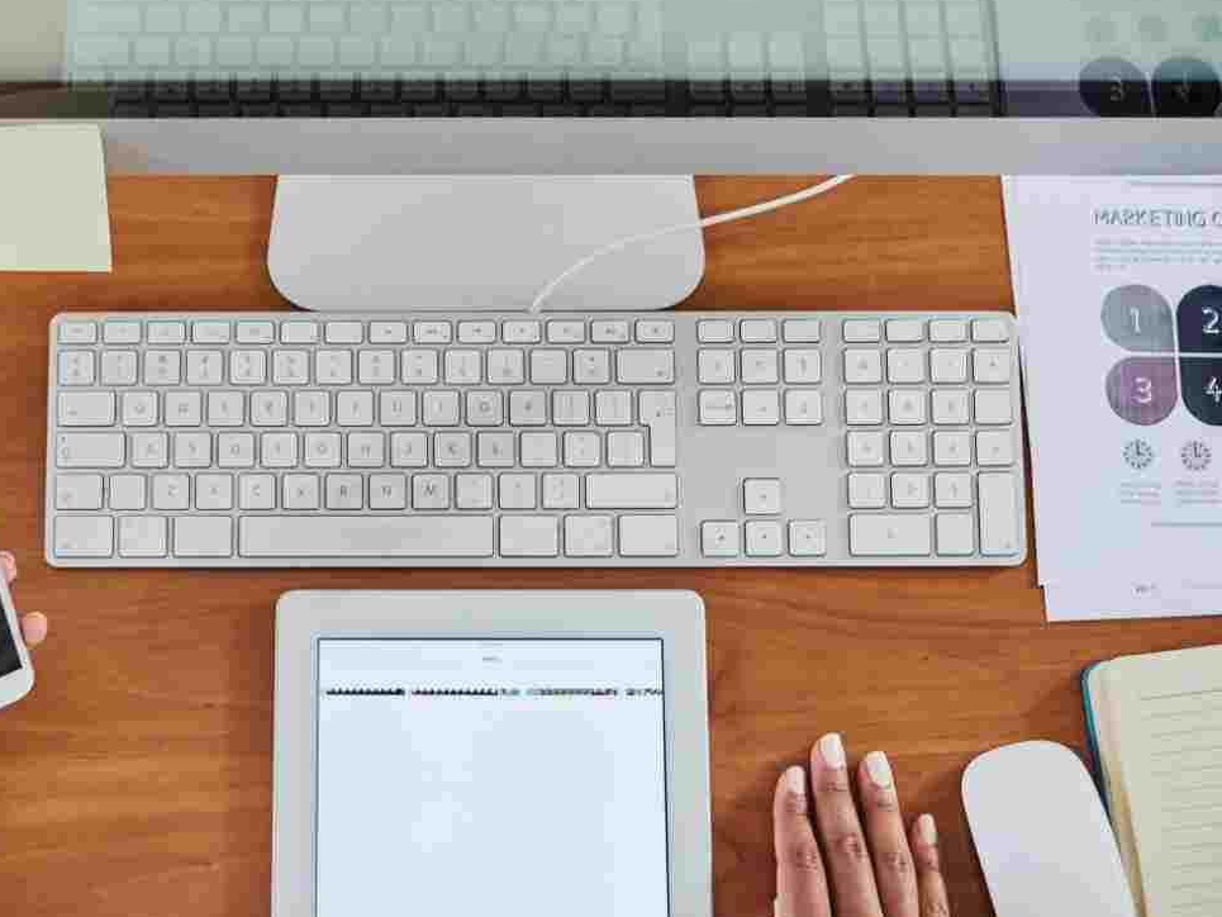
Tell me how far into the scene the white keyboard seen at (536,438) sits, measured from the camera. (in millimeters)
Approximately 916mm

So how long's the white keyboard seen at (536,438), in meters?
Approximately 0.43m

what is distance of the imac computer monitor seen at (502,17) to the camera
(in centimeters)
Approximately 81cm

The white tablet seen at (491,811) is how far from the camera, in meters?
Approximately 0.86m

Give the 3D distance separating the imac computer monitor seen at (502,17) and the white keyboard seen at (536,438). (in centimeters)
Approximately 20cm

